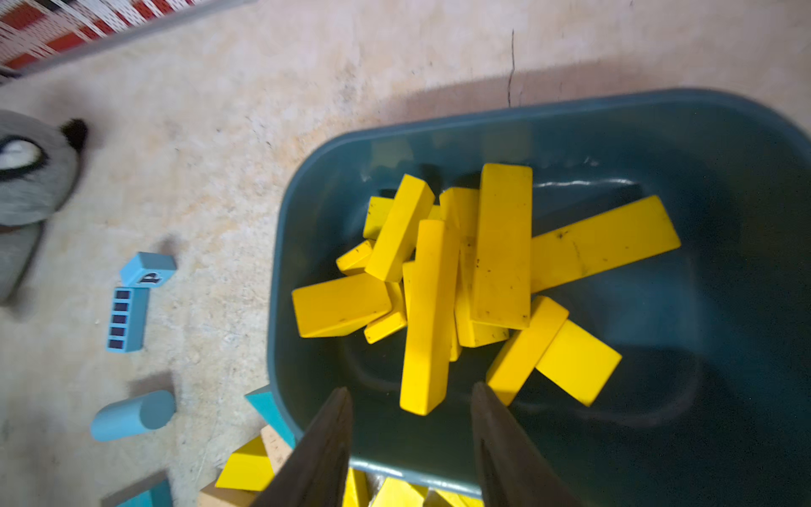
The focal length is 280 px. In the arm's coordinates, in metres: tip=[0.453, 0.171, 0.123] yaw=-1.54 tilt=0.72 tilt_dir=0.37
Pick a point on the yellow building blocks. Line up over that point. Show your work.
Yellow building blocks: at (502, 245)
Going straight down, the gripper lands at: (437, 379)
Error right in the image ≈ 0.035 m
Error up in the image ≈ 0.065 m
Image right, in the arm's axes = (cos(yaw), sin(yaw)) = (cos(-1.54), sin(-1.54)) = (0.031, -1.000)
Image up, in the arm's axes = (-sin(yaw), cos(yaw)) = (1.000, 0.031)
Move = error right × image right + error up × image up = 0.035 × (0.031, -1.000) + 0.065 × (1.000, 0.031) = (0.066, -0.033) m
Goal = tip + move = (0.453, 0.171) + (0.066, -0.033) = (0.519, 0.138) m
Distance to move = √(0.066² + (-0.033)²) = 0.074 m
Already lined up (within 0.02 m)? 0.074 ≥ 0.02, so no
